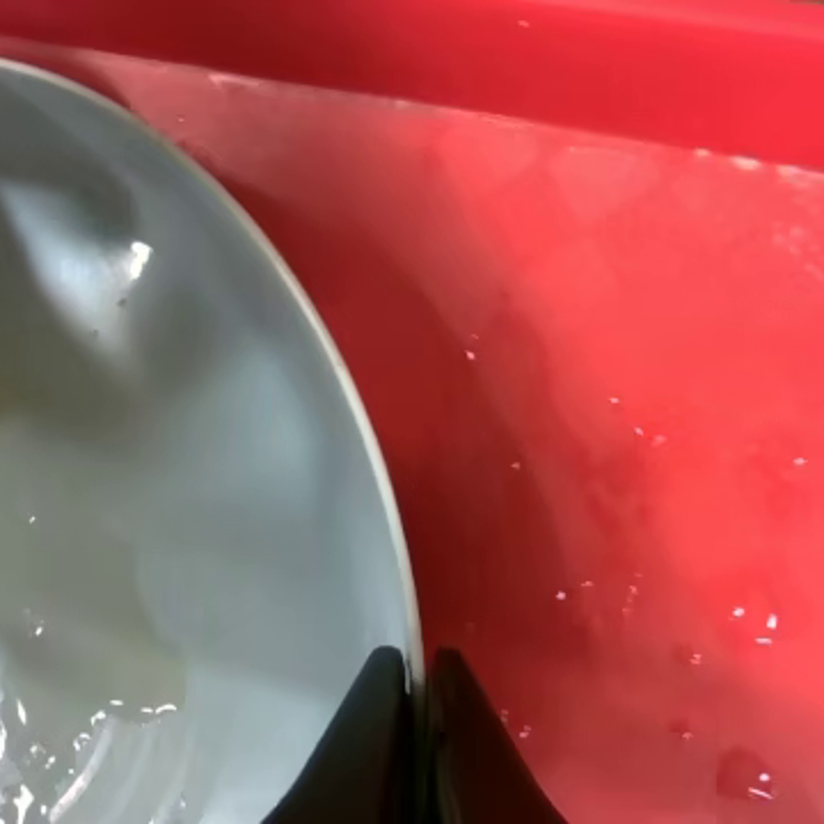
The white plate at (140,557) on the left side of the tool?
yes
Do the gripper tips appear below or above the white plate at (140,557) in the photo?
below
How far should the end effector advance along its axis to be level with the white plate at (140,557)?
1.0in
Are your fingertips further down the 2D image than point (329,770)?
no
